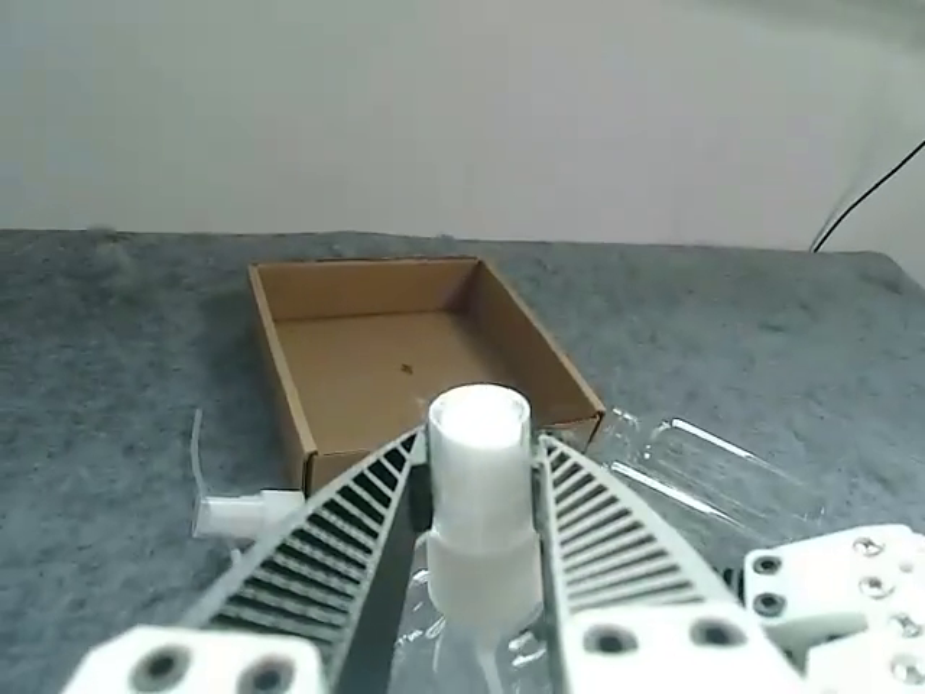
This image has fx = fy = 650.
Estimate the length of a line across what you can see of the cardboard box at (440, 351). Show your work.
True span ≈ 17.5 cm
Opposite edges: (273, 380), (545, 333)
Apparent span = √((545 − 273)² + (380 − 333)²) = 276 px
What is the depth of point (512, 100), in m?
0.546
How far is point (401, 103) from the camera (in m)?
0.527
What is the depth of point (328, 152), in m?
0.538
